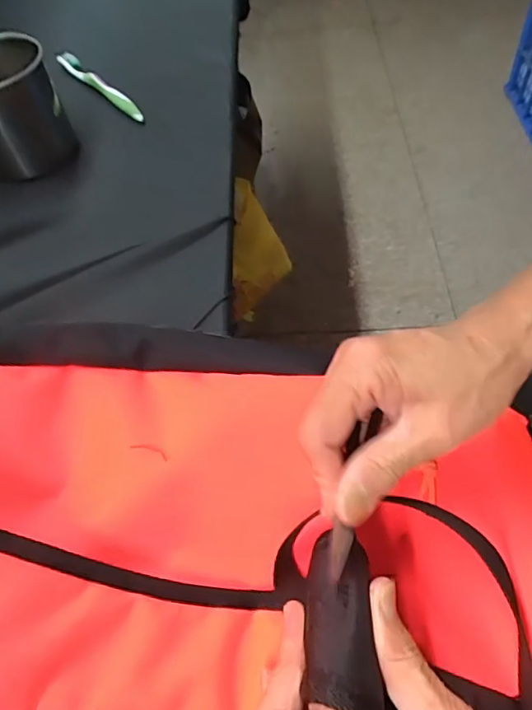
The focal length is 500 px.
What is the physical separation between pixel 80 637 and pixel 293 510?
0.122 meters

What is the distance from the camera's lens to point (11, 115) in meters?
0.459

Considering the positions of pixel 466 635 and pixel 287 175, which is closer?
pixel 466 635

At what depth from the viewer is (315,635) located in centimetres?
20.6

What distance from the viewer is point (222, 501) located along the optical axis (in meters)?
0.286

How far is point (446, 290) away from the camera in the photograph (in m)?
1.345

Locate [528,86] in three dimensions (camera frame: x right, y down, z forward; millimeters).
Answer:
(883, -905, 1676)

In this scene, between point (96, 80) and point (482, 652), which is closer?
point (482, 652)

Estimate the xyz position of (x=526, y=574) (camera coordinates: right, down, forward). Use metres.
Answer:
(0.143, 0.120, 0.273)

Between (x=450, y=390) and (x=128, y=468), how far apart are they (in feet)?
0.599

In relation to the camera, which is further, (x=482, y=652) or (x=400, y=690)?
(x=482, y=652)

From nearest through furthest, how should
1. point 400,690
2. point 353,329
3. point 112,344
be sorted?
point 400,690 < point 112,344 < point 353,329

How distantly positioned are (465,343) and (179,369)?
0.605 feet

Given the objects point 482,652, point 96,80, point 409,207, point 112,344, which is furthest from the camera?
point 409,207

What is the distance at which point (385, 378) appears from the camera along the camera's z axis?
0.725 feet

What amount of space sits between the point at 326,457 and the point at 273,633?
101 mm

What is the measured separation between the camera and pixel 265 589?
270 millimetres

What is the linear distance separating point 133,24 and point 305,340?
83.7cm

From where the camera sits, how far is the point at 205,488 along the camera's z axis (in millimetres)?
288

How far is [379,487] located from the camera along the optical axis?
0.220 metres

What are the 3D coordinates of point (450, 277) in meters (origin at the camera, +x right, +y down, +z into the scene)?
(0.505, -0.213, 1.366)

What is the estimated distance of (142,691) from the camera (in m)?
0.233

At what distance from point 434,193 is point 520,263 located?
326 millimetres
